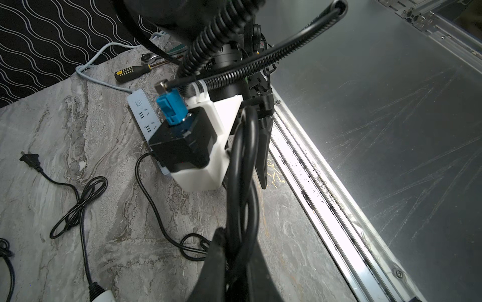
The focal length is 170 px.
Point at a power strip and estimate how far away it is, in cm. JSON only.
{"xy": [144, 114], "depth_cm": 39.3}
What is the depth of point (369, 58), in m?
0.420
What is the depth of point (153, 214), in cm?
33.8
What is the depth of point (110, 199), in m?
0.357
